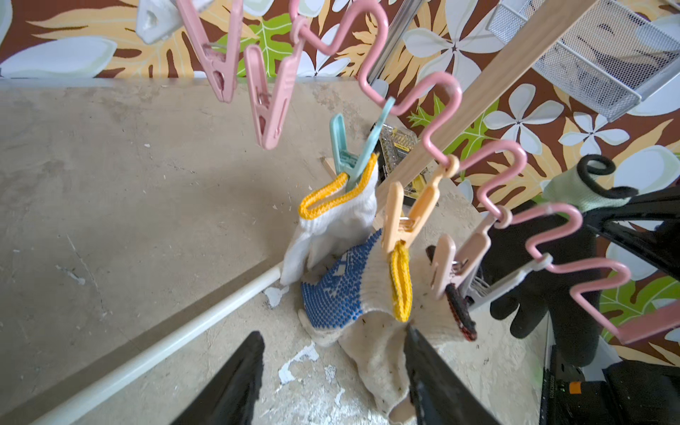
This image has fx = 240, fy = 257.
The white clip located at <485, 293> lies at roughly 187mm from the camera.
Relative to the end effector, the white clip located at <485, 293> falls on the right.
Distance from the fingertips to the teal clip located at <350, 164>: 109mm.
